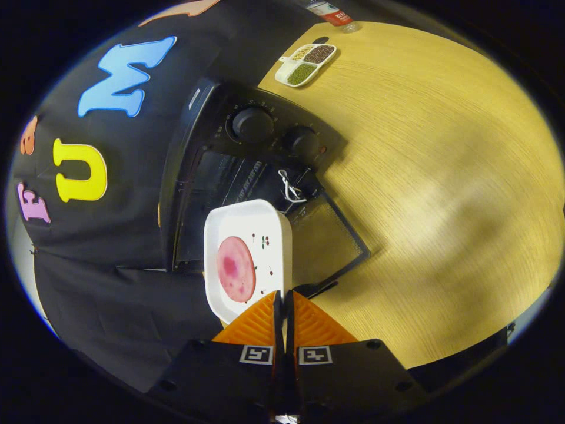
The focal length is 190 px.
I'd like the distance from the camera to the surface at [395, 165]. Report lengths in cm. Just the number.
19.2

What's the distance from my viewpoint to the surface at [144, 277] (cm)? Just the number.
70.4

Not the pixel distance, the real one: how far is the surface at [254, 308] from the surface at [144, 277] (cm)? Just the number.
94.8

